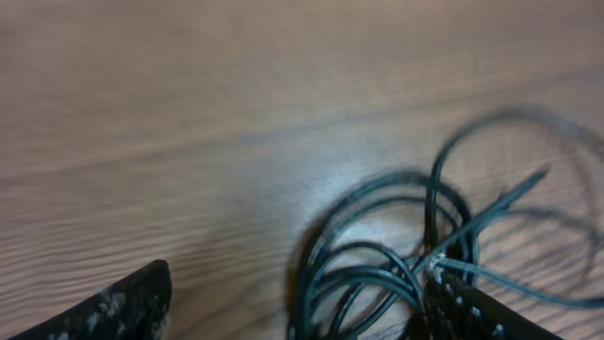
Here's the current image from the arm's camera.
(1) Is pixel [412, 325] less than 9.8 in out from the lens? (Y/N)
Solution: Y
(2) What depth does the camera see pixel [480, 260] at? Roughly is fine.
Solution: approximately 7 in
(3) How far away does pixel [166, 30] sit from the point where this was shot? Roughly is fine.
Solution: approximately 9 in
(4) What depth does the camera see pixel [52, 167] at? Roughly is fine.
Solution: approximately 8 in
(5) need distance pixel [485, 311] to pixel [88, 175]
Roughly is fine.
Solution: approximately 9 in
